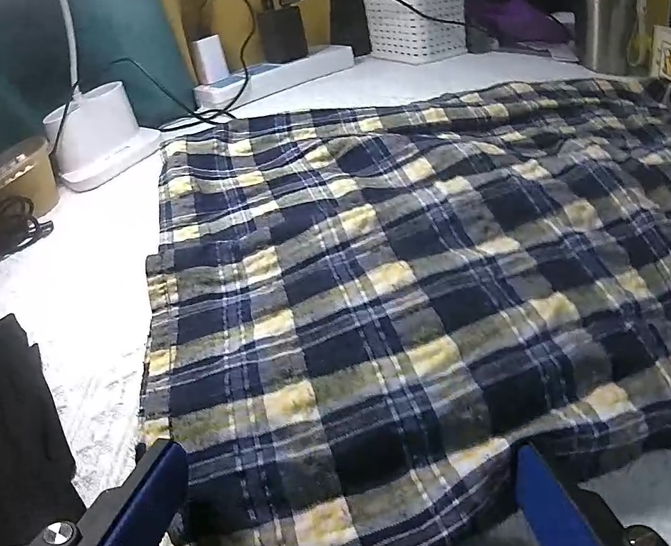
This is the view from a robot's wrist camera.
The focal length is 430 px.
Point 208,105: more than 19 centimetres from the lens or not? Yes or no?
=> Yes
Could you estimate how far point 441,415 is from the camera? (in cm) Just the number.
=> 11.6
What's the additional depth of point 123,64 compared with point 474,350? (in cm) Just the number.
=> 22.6
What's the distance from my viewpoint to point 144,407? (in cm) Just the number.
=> 13.3
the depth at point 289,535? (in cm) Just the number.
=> 10.0
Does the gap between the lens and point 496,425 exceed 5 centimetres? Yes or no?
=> Yes
